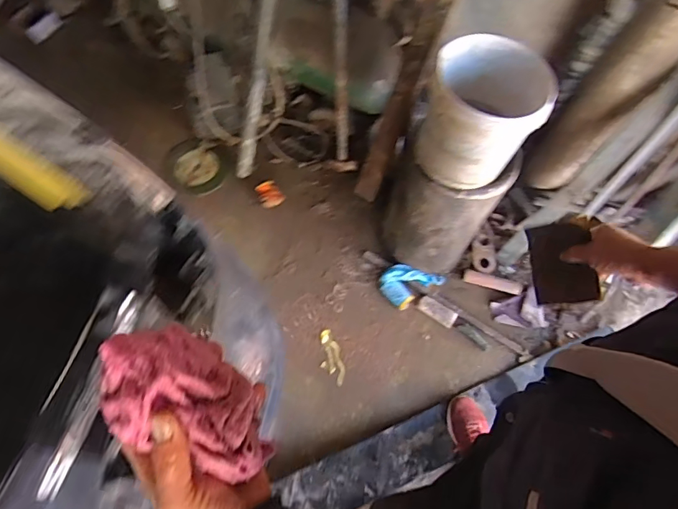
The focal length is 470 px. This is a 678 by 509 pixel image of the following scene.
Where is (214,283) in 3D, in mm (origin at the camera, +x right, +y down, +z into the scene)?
(-188, 44, 714)

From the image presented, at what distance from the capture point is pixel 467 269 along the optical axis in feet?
5.254

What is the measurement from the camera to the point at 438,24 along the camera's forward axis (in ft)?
3.772

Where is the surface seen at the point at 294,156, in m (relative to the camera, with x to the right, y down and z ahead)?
(-0.164, -0.362, 1.749)

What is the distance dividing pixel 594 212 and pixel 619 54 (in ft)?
1.794

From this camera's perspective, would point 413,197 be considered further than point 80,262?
Yes

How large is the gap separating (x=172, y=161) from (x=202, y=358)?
1521mm

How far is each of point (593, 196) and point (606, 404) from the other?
145.7 centimetres

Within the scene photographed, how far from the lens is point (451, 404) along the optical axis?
1.444 meters

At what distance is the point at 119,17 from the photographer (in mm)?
1870

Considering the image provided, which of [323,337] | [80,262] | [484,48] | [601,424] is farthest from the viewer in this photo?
[323,337]

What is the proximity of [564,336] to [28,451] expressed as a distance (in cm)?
146.7

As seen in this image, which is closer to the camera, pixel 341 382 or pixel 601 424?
pixel 601 424

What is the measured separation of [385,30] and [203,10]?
0.586m

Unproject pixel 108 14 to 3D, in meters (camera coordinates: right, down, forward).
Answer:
(-0.959, -0.998, 1.969)

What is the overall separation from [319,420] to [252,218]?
2.305 ft

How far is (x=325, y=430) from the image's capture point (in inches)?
55.52

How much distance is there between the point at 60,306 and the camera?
0.506m

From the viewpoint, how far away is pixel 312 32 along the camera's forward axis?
56.57 inches

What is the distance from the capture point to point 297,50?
4.910 feet

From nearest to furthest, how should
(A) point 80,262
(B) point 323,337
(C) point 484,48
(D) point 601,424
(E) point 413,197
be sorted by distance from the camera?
1. (D) point 601,424
2. (A) point 80,262
3. (C) point 484,48
4. (E) point 413,197
5. (B) point 323,337

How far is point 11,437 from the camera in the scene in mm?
463

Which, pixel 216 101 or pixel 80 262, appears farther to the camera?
pixel 216 101
